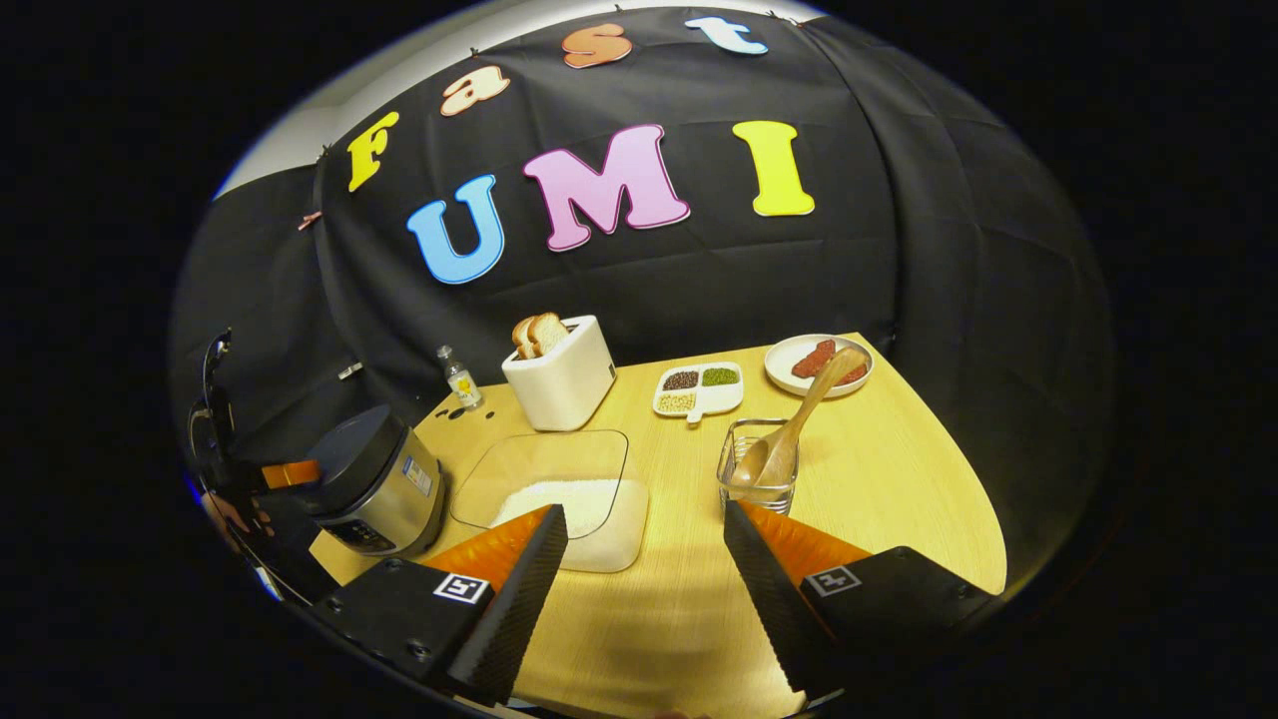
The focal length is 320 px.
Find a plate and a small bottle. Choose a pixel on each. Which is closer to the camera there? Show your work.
Plate: pixel (716, 397), depth ≈ 55.2 cm
Small bottle: pixel (454, 370), depth ≈ 74.1 cm
Compare the depths: 55.2 < 74.1
Answer: plate
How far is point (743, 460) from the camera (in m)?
0.342
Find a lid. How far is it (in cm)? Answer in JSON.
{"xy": [539, 470], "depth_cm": 45.0}
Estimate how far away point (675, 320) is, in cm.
81.4
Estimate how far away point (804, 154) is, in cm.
57.2
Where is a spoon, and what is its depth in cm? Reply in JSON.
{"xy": [765, 467], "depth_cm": 30.3}
